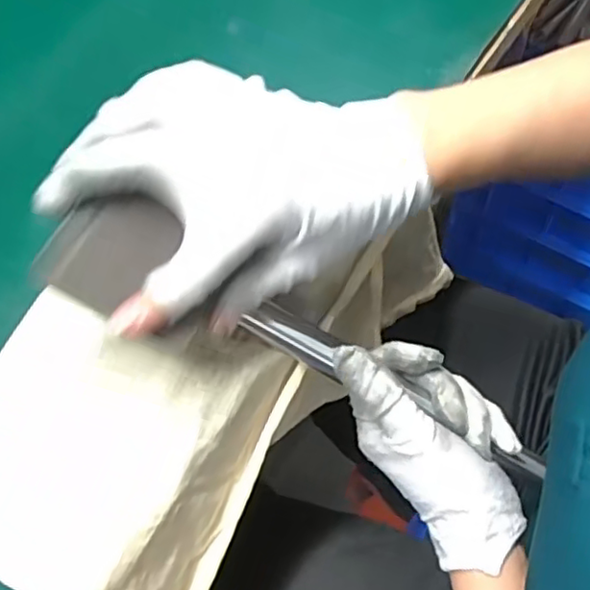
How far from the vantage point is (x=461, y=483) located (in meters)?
0.309

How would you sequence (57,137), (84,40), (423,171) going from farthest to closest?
(84,40), (57,137), (423,171)

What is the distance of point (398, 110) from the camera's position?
31.2cm

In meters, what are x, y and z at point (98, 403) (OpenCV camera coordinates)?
(-0.092, 0.053, 0.321)

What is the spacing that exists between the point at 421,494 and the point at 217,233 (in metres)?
0.165

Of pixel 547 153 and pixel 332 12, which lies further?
pixel 332 12

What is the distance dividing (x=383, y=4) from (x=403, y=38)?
27 millimetres

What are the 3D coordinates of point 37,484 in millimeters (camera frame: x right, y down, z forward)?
(-116, 89, 308)

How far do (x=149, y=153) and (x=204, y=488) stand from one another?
160 mm

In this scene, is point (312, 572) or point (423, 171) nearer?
point (423, 171)

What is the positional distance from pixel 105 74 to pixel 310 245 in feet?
0.861

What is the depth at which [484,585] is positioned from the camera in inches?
11.89

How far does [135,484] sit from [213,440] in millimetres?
40

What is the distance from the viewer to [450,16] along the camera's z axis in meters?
0.441

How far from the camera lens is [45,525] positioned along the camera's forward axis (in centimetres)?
29.9

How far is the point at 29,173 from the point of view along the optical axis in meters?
0.413

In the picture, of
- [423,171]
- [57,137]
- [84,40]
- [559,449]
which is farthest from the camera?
[84,40]

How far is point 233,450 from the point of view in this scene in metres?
0.330

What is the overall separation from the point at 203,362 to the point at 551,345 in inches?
12.21

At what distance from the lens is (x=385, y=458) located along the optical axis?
32.6cm

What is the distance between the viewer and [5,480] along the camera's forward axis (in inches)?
12.16

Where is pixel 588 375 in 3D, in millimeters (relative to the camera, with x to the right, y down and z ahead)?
(126, 35, 261)
